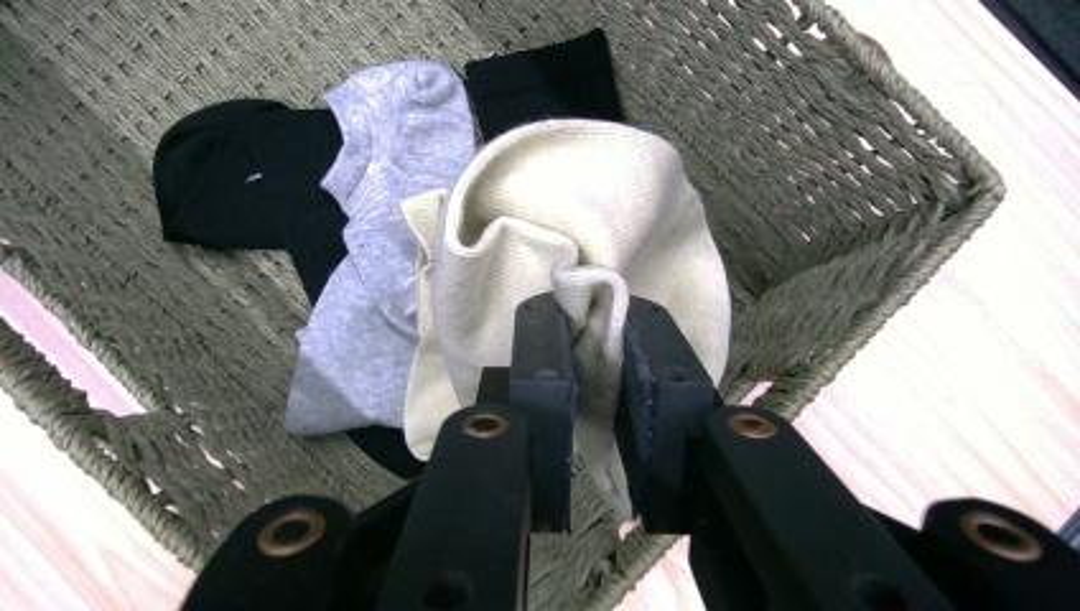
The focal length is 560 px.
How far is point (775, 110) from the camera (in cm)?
22.4
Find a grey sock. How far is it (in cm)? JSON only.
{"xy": [398, 108], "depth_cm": 26.1}
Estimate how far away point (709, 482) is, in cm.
6.9
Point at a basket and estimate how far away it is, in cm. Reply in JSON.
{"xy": [841, 182], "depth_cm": 22.4}
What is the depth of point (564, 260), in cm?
11.3
